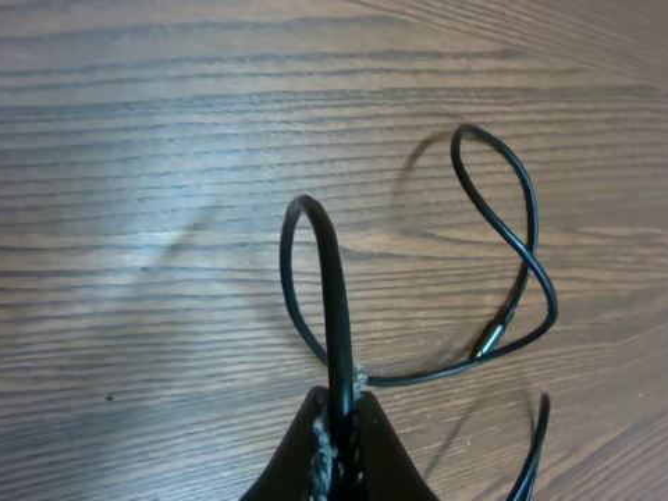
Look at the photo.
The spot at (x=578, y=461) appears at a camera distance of 32.9 cm.
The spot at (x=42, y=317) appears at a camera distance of 17.8 cm.
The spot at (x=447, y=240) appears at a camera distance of 26.9 cm.
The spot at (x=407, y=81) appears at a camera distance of 25.5 cm.
